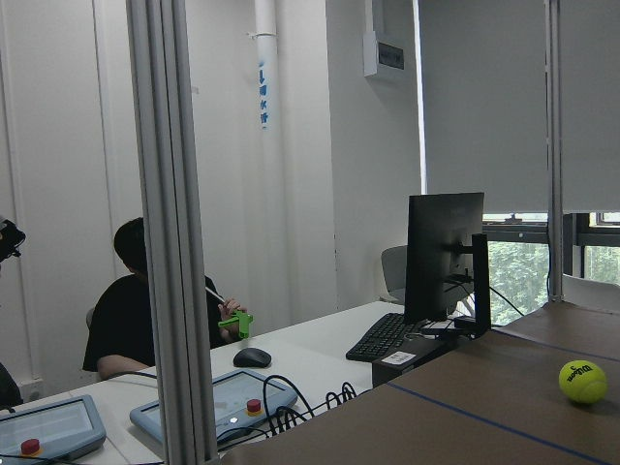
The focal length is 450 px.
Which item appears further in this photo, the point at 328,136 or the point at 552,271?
the point at 328,136

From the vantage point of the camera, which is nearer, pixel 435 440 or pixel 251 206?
pixel 435 440

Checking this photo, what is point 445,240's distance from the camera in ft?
3.963

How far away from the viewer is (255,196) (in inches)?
111.02

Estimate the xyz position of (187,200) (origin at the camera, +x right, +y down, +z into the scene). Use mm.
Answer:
(-149, -42, 546)

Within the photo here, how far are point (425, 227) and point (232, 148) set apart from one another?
1.932 metres

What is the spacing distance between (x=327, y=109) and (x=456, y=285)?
146.7 cm

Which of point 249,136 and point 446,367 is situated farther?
point 249,136

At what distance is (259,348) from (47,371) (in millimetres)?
1403

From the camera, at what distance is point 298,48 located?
2.573 metres

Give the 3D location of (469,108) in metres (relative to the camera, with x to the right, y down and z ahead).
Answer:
(1.001, -0.794, 2.826)

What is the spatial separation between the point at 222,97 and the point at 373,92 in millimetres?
917

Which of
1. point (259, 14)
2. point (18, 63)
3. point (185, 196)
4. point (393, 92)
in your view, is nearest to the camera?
point (185, 196)

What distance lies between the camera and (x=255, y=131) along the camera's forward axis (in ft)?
9.462

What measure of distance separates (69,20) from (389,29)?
5.905 feet

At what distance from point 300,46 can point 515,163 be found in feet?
4.707

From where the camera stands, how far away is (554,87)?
4.240 feet

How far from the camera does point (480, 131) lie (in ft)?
9.147

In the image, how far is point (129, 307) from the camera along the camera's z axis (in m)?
1.548

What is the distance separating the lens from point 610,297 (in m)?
1.897

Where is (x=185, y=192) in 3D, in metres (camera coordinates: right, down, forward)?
(-0.151, -0.051, 0.544)

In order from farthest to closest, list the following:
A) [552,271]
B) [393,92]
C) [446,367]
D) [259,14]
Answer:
[393,92] > [259,14] > [552,271] > [446,367]

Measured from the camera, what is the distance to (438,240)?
3.851ft
